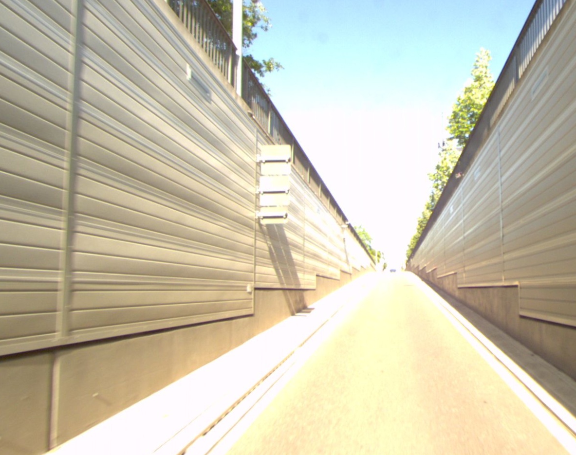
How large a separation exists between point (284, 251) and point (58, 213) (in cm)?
742

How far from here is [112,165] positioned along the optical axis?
4.98m

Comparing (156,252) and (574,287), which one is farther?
(156,252)

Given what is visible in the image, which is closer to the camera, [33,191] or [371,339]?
[33,191]

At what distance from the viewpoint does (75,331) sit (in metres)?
4.36

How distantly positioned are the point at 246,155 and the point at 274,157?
712mm

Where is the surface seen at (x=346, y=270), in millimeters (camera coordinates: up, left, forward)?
(-2445, -3459, 24696)

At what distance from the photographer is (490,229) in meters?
8.90

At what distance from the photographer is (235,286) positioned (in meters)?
8.05

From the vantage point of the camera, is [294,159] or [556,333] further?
[294,159]

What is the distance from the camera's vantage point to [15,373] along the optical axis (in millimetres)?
3746

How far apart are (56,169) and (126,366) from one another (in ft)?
6.79

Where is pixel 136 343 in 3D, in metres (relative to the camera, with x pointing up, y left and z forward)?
(-1.26, 1.54, 5.23)

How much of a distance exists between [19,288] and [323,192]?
51.8ft

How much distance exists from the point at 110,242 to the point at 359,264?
29.2m

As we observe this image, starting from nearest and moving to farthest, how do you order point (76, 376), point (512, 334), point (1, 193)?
point (1, 193) → point (76, 376) → point (512, 334)

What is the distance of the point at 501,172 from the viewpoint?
7888 mm

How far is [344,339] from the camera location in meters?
9.12

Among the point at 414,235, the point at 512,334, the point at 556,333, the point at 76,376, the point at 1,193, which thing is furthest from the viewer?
the point at 414,235

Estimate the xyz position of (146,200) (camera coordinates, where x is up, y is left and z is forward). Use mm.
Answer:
(279, 1469, 5485)

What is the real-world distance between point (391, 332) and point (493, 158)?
4343 mm

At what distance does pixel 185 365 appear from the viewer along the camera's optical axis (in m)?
6.24

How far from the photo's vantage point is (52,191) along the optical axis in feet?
13.8
